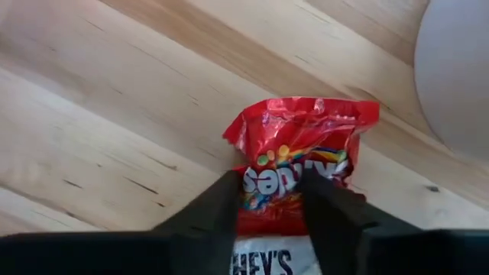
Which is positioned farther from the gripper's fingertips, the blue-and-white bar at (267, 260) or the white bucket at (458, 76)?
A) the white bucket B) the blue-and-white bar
A) the white bucket

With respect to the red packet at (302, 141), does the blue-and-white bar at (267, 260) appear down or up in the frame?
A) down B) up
A) down

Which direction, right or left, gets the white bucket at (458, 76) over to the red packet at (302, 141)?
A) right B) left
B) left

